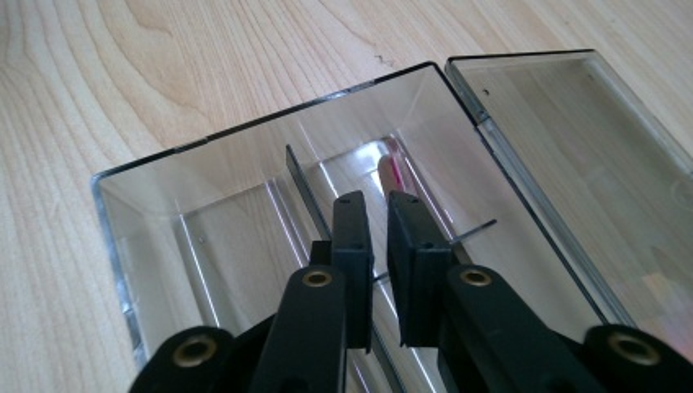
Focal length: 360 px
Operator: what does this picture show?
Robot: a black two-fingered gripper is over an open clear plastic box with dividers, sitting on a light wood-grain surface.
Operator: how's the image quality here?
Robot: a bit soft and grainy
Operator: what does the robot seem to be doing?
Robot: reaching into a container
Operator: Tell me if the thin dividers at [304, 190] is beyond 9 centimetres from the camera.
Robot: Yep
